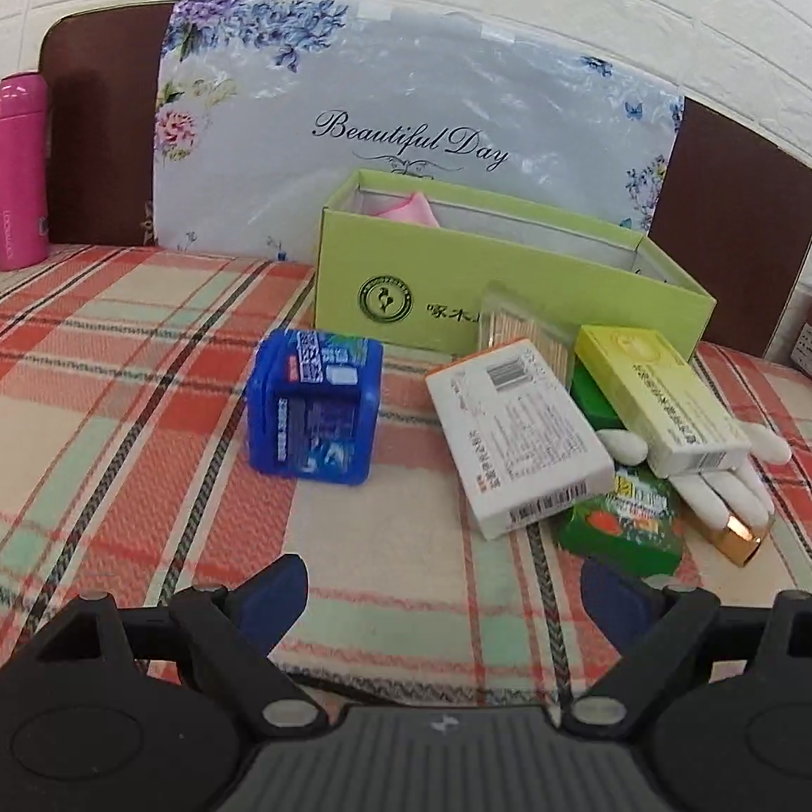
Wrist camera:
(1) How wide is the blue cube box at [314, 408], so I know how far to open the claw? Reply in plain English.
Solution: Around 5.8 centimetres across.
(2) Which is at less depth: the yellow-green carton at [662, 397] or the light green open box at [507, 288]? Reply in plain English.
Solution: The yellow-green carton, by the look of it.
(3) Depth comparison between the white glove and the blue cube box at [314, 408]: which is farther? Reply in plain English.
Solution: Probably the white glove.
(4) How far into the scene is the white carton at [518, 436], counting from the camera? Reply in plain English.
Solution: 24.2 centimetres or so.
(5) Of the plaid tablecloth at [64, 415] and the floral board, which sits deeper in the scene? Reply in plain English.
Solution: The floral board, I'd say.
